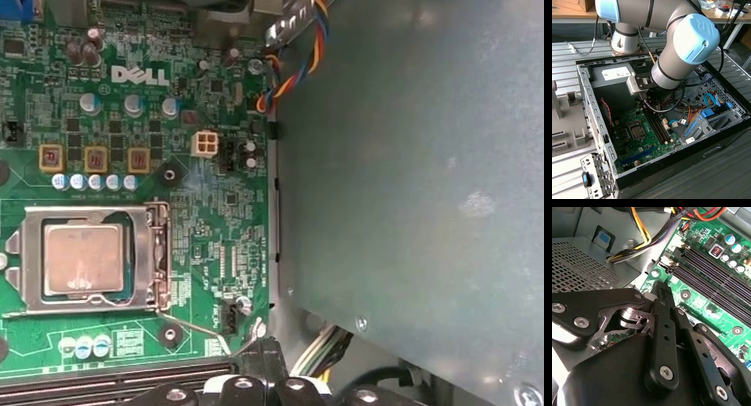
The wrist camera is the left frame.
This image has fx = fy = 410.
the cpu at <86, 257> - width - 0.033 metres.
